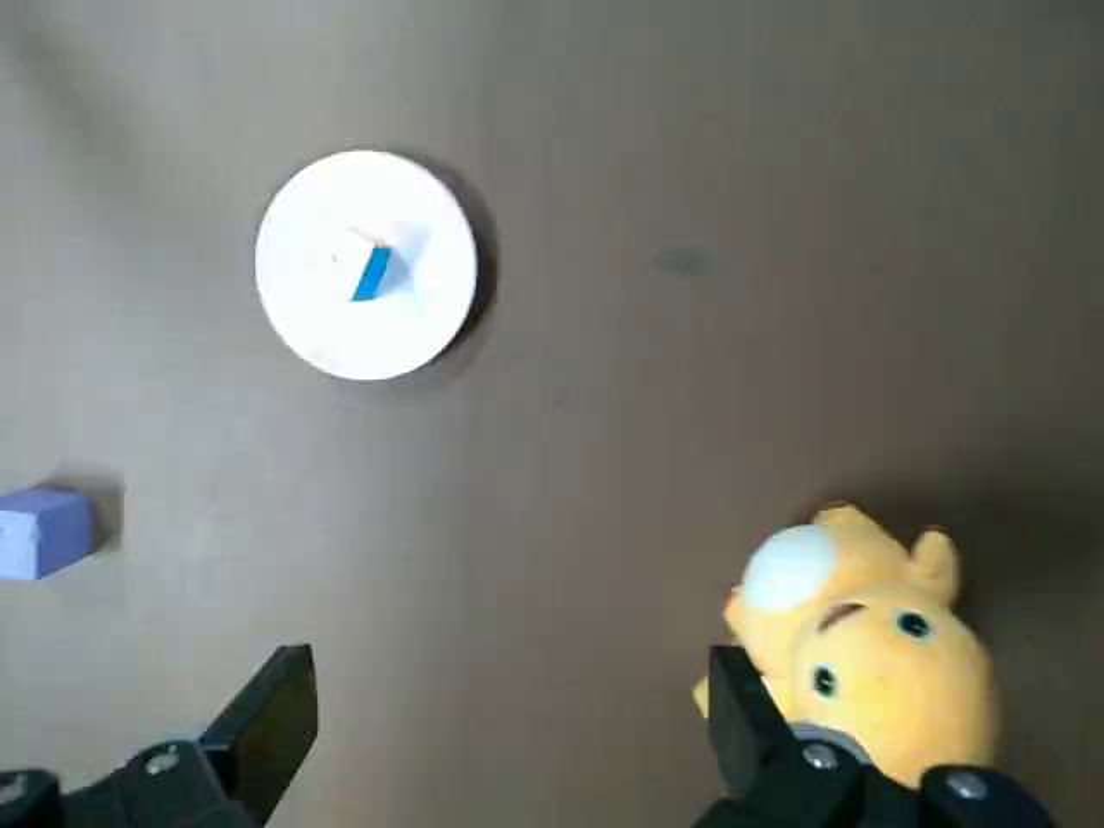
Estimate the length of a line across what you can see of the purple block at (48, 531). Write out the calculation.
True size: about 8.0 cm
Edges: (48, 489), (48, 575)
Apparent size = 575 - 489 = 86 px
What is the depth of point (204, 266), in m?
0.58
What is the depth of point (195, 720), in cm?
64.3
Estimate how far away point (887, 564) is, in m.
0.47
